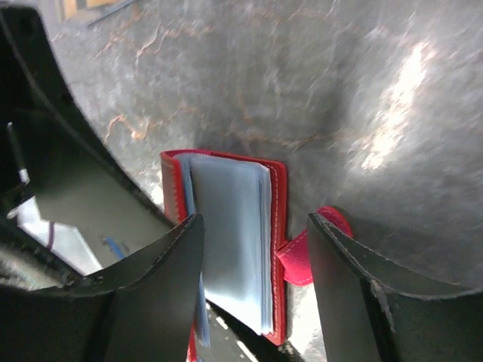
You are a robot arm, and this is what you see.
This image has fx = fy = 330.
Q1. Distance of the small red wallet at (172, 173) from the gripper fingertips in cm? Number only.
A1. 6.5

